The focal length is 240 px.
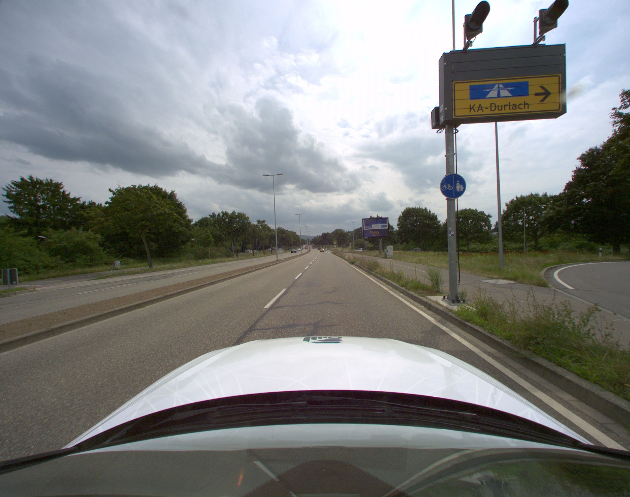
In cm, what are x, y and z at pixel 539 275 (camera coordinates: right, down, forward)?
(917, 116, 981)

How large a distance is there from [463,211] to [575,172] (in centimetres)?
2134

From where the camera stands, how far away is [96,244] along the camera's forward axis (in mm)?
28366

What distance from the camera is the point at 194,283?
377 inches

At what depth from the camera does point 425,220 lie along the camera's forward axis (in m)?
56.7

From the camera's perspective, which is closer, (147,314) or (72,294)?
(147,314)

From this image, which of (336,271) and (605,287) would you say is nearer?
(605,287)

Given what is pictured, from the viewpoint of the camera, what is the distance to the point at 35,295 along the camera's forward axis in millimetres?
9586

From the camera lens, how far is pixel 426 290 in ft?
23.9

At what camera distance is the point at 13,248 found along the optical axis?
19586mm

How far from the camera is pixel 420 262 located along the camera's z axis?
676 inches

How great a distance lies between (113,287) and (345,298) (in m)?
11.2

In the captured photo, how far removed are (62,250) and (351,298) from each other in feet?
115

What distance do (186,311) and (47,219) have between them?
55.6 metres

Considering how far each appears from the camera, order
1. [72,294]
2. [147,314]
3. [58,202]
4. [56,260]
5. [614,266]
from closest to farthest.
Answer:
[147,314] < [72,294] < [614,266] < [56,260] < [58,202]

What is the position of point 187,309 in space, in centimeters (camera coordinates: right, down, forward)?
(-336, 157, 599)

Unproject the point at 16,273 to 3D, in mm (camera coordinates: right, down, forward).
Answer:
(-14407, 1261, 11204)

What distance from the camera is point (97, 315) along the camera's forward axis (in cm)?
517

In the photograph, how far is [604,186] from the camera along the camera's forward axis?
93.0 ft

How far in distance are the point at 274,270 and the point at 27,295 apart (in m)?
11.3

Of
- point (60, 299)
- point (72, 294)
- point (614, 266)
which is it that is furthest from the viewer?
point (614, 266)

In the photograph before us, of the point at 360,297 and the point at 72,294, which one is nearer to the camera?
the point at 360,297

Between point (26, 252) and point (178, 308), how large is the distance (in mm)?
26692
